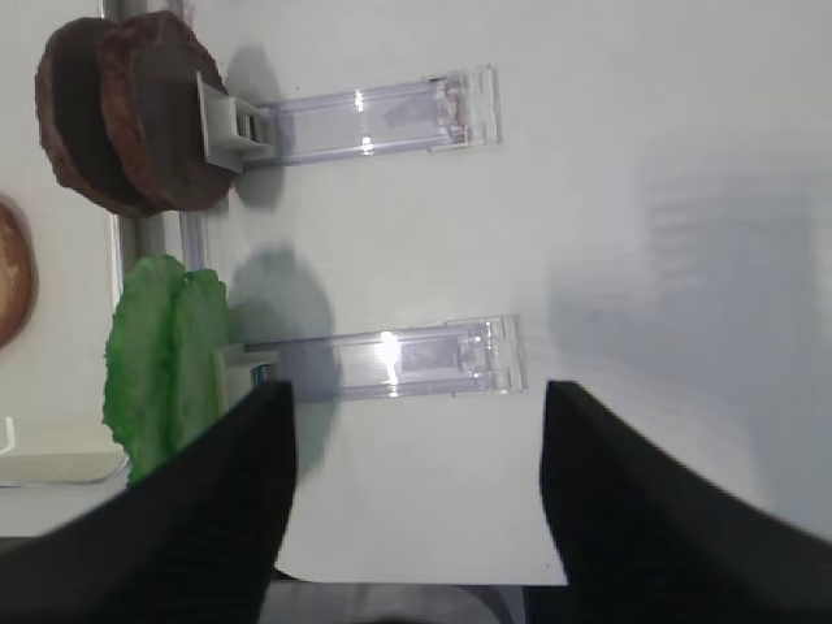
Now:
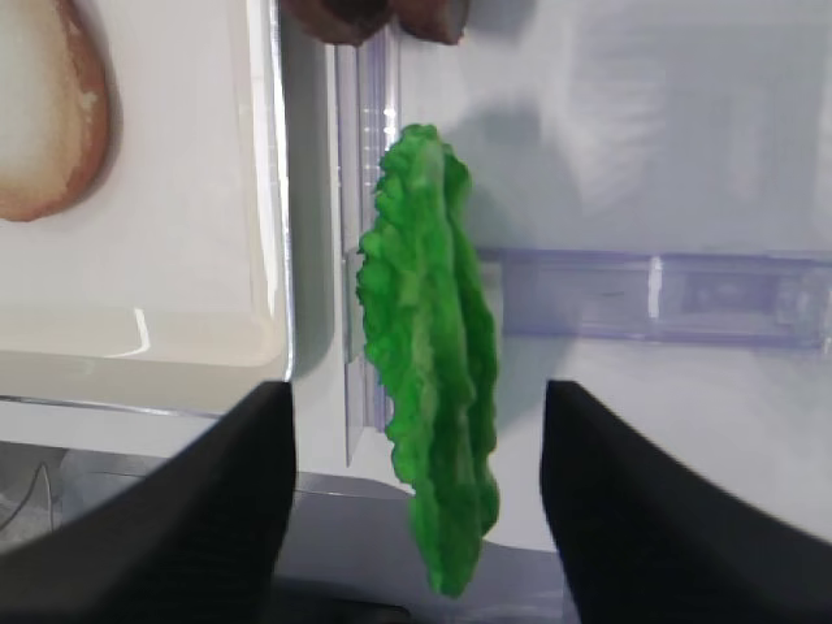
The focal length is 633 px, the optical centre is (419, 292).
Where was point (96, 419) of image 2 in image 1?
[15, 507]
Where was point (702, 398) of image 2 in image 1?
[429, 434]
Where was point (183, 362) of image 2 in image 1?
[75, 452]
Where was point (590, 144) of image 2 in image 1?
[326, 266]
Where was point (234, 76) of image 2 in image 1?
[108, 248]
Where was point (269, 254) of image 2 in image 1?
hidden
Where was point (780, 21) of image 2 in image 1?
[420, 182]
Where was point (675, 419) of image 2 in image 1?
[415, 453]
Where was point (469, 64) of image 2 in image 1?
[248, 225]
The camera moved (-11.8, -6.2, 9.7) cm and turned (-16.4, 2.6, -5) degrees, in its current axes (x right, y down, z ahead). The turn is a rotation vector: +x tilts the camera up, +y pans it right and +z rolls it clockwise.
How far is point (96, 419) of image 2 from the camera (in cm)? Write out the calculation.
In image 1: (15, 507)
Lens distortion: small
Without the rotation = (15, 507) rotated by (16.4, -2.6, 5) degrees = (-16, 286)
Parallax in y = 286 - 419 = -133 px
Pixels from centre = 286 - 292 = -6 px
Depth = (focal length · move down - pixels from centre · move ahead) / parallax = (633 · (-6.2) - (-6) · 9.7) / (-133) = (-3924.6 - (-58.2)) / (-133) = -3866.4 / (-133) = 29.1 cm
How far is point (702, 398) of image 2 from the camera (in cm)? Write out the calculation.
In image 1: (429, 434)
Lens distortion: small
Without the rotation = (429, 434) rotated by (16.4, -2.6, 5) degrees = (396, 250)
Parallax in x = 396 - 702 = -306 px
Pixels from centre = 396 - 419 = -23 px
Depth = (focal length · move right - pixels from centre · move ahead) / parallax = (633 · (-11.8) - (-23) · 9.7) / (-306) = (-7469.4 - (-223.1)) / (-306) = -7246.3 / (-306) = 23.7 cm
